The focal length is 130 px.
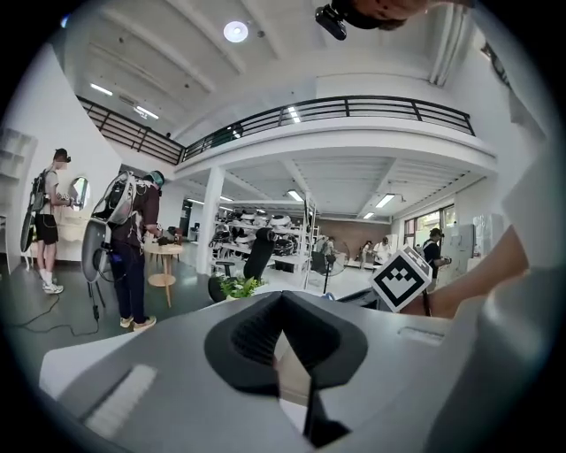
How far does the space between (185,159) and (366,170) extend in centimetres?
537.1

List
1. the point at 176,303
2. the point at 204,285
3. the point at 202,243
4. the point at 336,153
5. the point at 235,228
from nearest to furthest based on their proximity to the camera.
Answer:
the point at 176,303
the point at 336,153
the point at 204,285
the point at 202,243
the point at 235,228

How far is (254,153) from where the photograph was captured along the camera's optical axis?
216.2 centimetres

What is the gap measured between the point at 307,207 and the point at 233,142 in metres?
1.988

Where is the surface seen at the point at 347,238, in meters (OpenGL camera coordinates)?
(2.704, -0.537, -5.257)

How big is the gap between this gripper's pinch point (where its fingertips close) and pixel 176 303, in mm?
2065

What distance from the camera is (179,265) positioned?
2.684 metres

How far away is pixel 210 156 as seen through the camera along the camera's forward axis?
261.8 centimetres

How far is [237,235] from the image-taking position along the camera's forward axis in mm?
2910

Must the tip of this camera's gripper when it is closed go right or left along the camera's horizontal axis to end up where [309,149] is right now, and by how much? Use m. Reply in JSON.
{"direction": "right", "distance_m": 0.395}

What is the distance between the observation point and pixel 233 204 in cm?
264.4

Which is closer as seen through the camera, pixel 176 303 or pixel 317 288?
pixel 176 303

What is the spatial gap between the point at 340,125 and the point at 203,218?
9.638 feet

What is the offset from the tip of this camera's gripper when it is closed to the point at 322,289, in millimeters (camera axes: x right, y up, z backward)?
(1090, -1724, -3290)

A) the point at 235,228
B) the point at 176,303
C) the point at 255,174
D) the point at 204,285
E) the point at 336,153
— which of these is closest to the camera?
the point at 176,303

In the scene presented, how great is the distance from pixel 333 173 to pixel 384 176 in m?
1.111

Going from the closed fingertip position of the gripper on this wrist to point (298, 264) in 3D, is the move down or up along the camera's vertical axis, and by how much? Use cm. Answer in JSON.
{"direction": "down", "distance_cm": 47.7}

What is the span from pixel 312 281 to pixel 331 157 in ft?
11.560

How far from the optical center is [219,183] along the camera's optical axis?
2.670m

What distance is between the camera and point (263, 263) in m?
1.364

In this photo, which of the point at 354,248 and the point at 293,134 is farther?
the point at 354,248

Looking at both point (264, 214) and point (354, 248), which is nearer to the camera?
point (264, 214)

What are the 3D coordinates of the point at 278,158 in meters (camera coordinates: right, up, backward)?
(-0.078, 1.148, -2.139)

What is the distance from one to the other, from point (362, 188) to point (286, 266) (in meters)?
2.944

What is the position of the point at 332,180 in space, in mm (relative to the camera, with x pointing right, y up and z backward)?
(1270, 1176, -3210)

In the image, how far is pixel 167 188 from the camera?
3905mm

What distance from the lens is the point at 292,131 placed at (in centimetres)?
180.2
